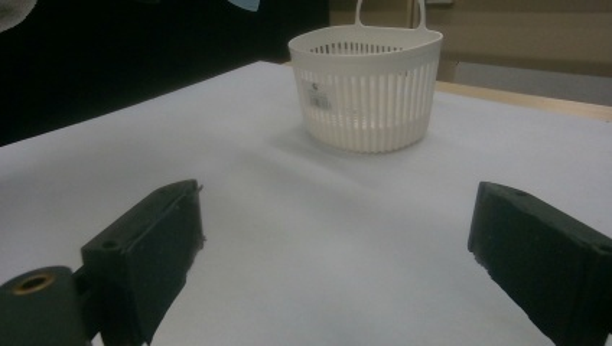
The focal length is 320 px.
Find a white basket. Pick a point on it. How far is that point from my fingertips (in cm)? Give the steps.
Where the fingertips would meet: pixel (330, 191), depth: about 11.2 cm
White basket: pixel (364, 67), depth: about 27.3 cm
Forward = object depth - fingertip depth = 27.3 - 11.2 = 16.1 cm
Right of the fingertips: about 4.2 cm
Down from the fingertips: about -9.9 cm
Total distance = sqrt(forward^2 + right^2 + down^2) = sqrt(16.1^2 + 4.2^2 + (-9.9)^2) = 19.4 cm
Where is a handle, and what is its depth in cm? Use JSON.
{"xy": [360, 25], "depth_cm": 37.2}
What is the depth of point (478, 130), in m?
0.341
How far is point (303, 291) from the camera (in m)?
0.199
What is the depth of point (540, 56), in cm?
124.5
